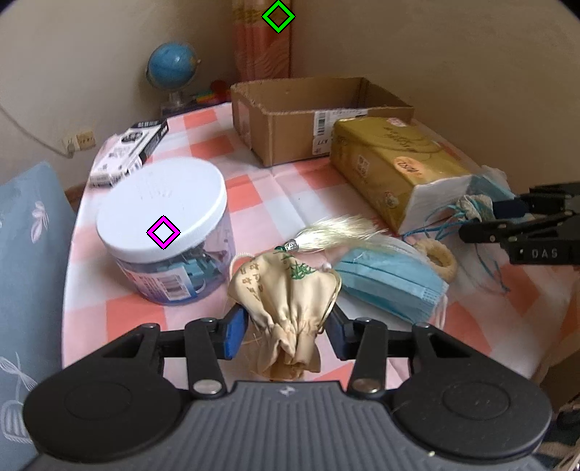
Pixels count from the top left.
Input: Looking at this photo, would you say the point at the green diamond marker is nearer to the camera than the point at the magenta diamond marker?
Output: no
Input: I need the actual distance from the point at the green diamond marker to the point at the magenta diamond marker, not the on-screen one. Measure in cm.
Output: 87.4 centimeters
